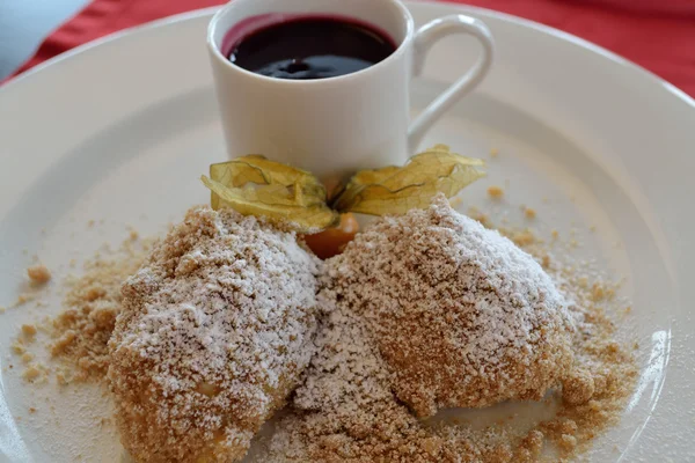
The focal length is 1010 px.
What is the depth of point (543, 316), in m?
0.262
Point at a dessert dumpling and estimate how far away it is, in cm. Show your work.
Pixel: (453, 310)
Edges: (346, 248), (564, 375)
Apparent span = sqrt((564 - 346)^2 + (375 - 248)^2) = 252 px
Real span: about 6.5 cm
Depth = focal length * real span / apparent span = 1010 * 6.5 / 252 = 26.1 cm
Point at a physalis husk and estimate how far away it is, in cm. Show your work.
Pixel: (408, 183)
Edges: (331, 205), (483, 162)
Apparent span = sqrt((483 - 331)^2 + (205 - 162)^2) = 158 px
Real span: about 4.6 cm
Depth = focal length * real span / apparent span = 1010 * 4.6 / 158 = 29.4 cm
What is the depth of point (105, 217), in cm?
32.4
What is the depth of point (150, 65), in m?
0.366
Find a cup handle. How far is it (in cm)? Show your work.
Pixel: (458, 86)
Edges: (412, 152), (467, 16)
Apparent span = sqrt((467 - 412)^2 + (152 - 16)^2) = 147 px
Real span: about 4.5 cm
Depth = focal length * real span / apparent span = 1010 * 4.5 / 147 = 30.9 cm
